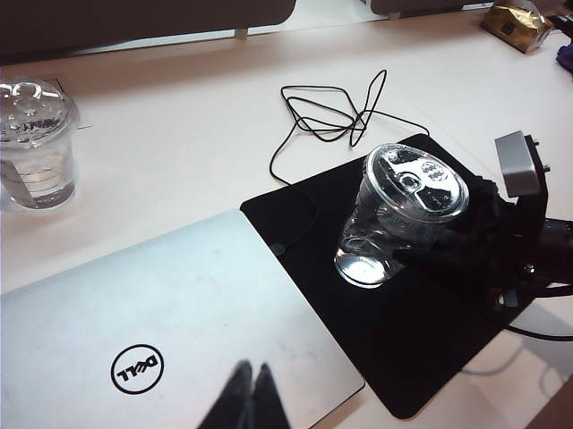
Euclidean distance, fingertips → the laptop, in centimetres?
Answer: about 29.2 cm
tcp to the cup located at (410, 194) along the approach axis, how far
Use centimetres.
Answer: about 24.5 cm
how far sideways is the cup located at (410, 194) from the tool tip
Use centimetres.
Answer: 10.5 cm right
